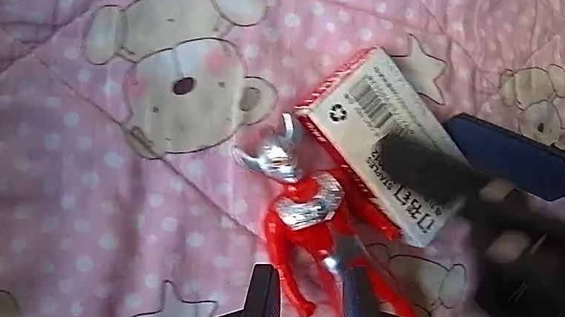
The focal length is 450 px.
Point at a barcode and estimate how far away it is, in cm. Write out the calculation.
Location: (364, 93)
Edge pixels: (356, 83), (386, 123)
Size in the image = √((386 - 356)² + (123 - 83)²) = 50 px
Physical size ≈ 1.8 cm
Distance from the camera = focal length · physical size / size in the image = 450 · 1.8 / 50 = 16.2 cm
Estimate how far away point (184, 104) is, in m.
0.14
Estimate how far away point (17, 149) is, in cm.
12.0
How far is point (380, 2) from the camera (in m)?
0.17
